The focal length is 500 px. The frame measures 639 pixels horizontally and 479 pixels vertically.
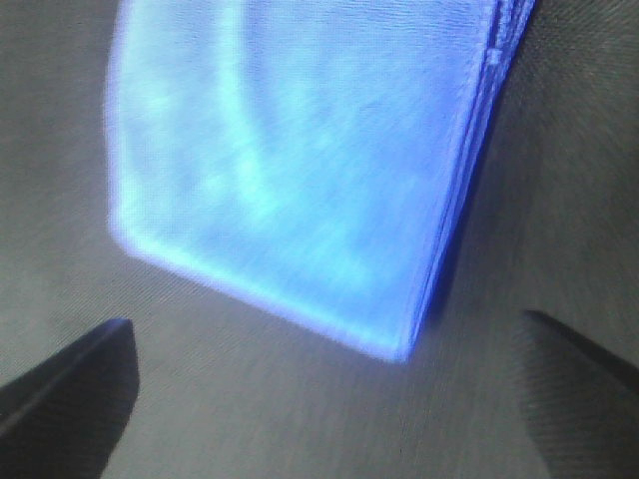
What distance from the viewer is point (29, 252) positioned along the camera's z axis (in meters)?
0.33

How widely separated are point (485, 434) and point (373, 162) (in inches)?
4.70

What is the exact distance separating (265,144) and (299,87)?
0.099 ft

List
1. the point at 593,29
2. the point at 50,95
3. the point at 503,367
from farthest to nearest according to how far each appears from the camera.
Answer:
the point at 50,95, the point at 503,367, the point at 593,29

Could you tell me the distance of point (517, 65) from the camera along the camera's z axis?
175 millimetres

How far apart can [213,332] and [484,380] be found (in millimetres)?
137

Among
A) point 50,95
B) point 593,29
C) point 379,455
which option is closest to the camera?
point 593,29

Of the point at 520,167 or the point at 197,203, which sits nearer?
the point at 520,167

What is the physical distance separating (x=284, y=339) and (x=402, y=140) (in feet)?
0.37

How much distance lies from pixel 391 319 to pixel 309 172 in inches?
2.88

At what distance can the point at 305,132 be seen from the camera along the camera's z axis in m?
0.22

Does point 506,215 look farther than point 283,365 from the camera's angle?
No

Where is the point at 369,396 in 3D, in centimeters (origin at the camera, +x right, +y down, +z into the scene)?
(2.3, 7.9, 22.6)

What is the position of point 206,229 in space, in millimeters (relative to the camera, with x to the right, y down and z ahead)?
(-57, 3, 252)

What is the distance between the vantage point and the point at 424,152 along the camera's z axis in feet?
0.63

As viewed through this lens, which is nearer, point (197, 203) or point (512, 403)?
point (512, 403)

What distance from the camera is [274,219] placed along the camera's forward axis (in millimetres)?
232

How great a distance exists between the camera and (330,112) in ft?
0.68

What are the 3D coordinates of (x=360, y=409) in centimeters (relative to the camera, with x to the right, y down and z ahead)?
(1.9, 8.6, 22.9)

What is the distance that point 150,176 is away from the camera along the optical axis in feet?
0.87

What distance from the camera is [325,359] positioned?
0.23 meters

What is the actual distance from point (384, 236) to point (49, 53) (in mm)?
220

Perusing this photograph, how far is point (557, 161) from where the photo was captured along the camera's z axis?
0.17 meters
